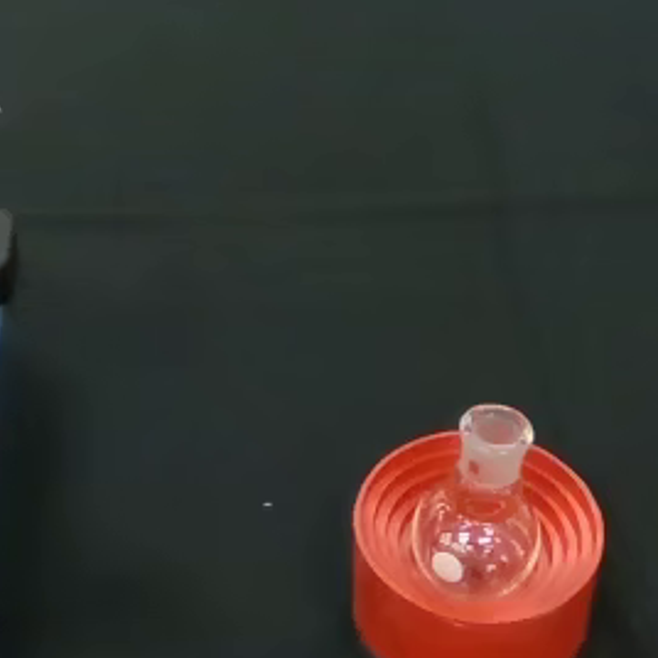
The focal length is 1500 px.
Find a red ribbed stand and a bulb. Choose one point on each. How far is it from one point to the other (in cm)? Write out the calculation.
Red ribbed stand: at (479, 654), depth ≈ 55.0 cm
Bulb: at (475, 526), depth ≈ 55.9 cm
Difference in the image plane ≈ 4.5 cm
Depth difference = 55.9 - 55.0 = 0.9 cm
Distance = √(difference in the image plane² + depth difference²) = √(4.5² + 0.9²) = 4.6 cm
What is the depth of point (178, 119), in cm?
86.0
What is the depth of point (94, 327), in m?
0.725
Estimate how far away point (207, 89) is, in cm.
88.1
